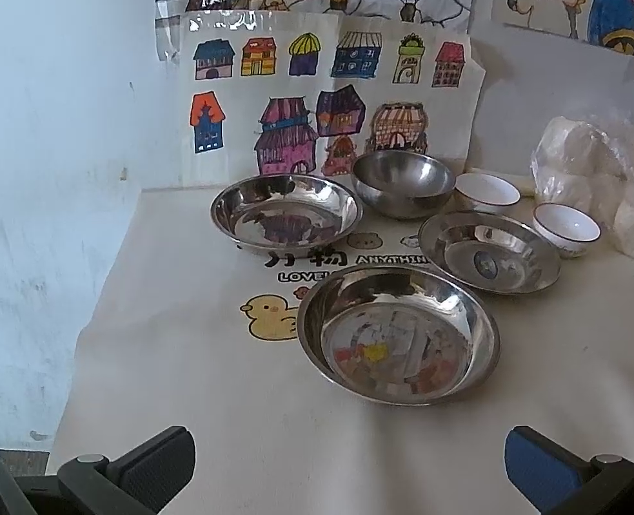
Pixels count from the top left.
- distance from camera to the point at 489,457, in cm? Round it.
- 27 centimetres
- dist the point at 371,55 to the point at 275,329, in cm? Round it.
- 36 centimetres
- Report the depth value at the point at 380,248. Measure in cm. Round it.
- 51 centimetres
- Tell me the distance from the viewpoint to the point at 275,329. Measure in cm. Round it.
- 39 centimetres
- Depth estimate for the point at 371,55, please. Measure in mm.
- 550 millimetres
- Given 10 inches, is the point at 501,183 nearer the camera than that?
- nope
